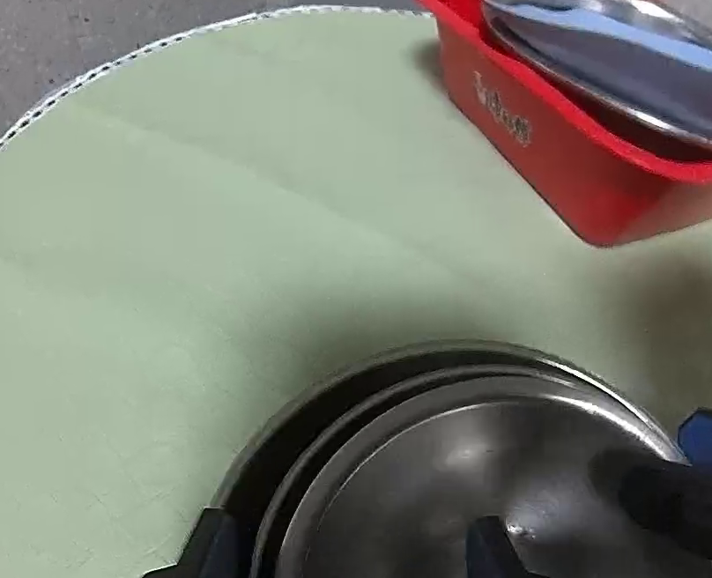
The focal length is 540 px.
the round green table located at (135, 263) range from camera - 12 in
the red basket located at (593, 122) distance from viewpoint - 11 in
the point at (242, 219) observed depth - 13 in
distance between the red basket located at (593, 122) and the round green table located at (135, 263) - 11 in
